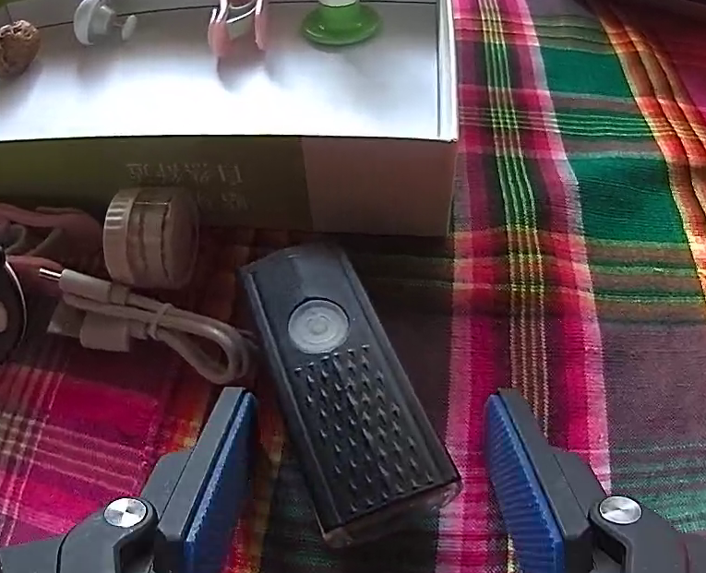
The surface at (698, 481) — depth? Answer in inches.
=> Roughly 4.3 inches from the viewpoint.
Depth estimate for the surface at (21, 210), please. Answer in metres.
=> The surface at (21, 210) sits about 0.149 metres away.
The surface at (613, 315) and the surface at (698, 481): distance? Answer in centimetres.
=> Best guess: 5.0 centimetres.
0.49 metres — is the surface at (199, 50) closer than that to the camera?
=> yes
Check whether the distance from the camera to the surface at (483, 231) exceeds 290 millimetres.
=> no
